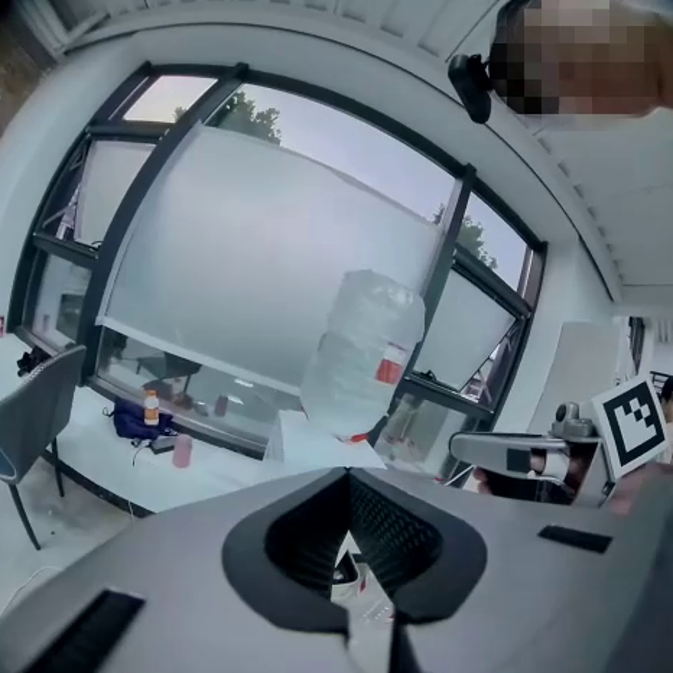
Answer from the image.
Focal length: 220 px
Q1. Wider than 100 mm? I mean the bottle at (363, 351). Return JSON.
A1. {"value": true}

Q2. What's the depth to the bottle at (363, 351)? In millimeters, please. Return JSON.
A2. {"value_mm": 512}

Q3. how long the bottle at (363, 351) is? In millimeters, please. Return JSON.
A3. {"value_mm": 427}

